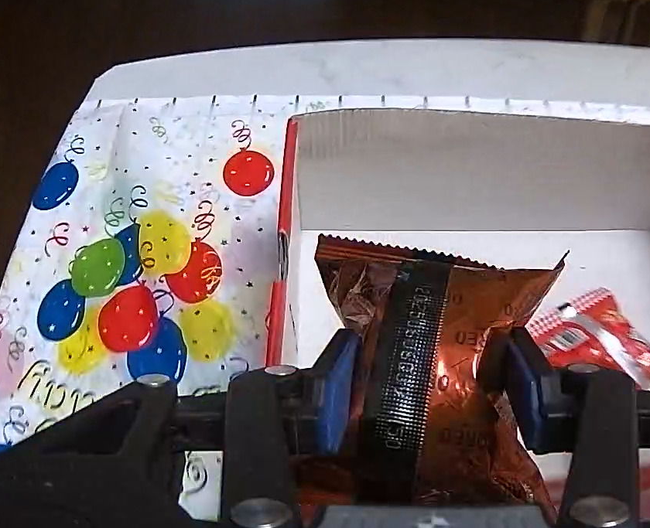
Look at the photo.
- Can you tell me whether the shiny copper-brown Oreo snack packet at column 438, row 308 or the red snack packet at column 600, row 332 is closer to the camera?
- The shiny copper-brown Oreo snack packet is the nearer one.
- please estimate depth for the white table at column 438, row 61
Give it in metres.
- Its depth is about 0.537 m.
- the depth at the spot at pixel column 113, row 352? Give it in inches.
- Approximately 14.4 in.
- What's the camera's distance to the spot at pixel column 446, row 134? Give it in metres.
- Around 0.346 m.
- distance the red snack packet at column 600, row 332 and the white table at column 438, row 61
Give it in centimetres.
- Around 32.5 cm, point to point.
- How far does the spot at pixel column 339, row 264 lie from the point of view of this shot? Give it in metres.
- Looks like 0.161 m.
